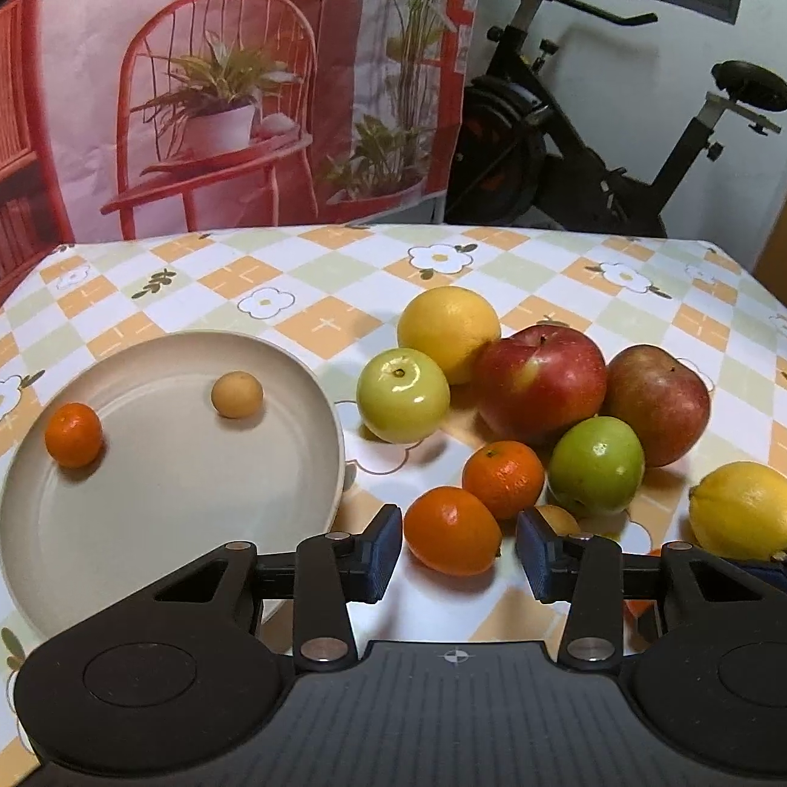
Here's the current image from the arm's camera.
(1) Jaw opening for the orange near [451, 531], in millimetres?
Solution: 41mm
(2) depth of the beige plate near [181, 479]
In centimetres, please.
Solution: Around 19.6cm.
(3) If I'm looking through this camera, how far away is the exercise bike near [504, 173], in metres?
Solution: I'd say 1.210m.
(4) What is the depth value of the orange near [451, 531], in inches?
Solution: The camera is 6.7in from the orange near [451, 531].
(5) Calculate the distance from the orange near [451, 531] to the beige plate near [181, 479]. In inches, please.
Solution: Best guess: 5.4in.
